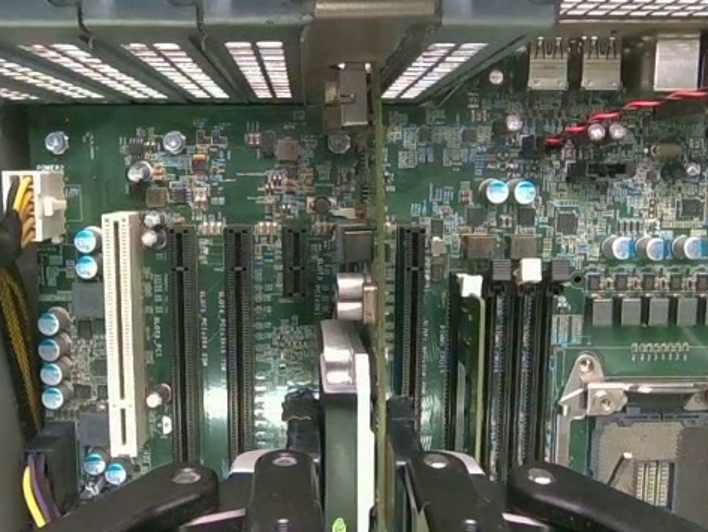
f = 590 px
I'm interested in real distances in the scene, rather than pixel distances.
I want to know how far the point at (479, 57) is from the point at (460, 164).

~8.5 centimetres

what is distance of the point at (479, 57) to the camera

~12.8 centimetres

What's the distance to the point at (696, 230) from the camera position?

~22.3 centimetres

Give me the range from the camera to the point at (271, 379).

~21.9 centimetres

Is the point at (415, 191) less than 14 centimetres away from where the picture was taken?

no

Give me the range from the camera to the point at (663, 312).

~22.2 centimetres

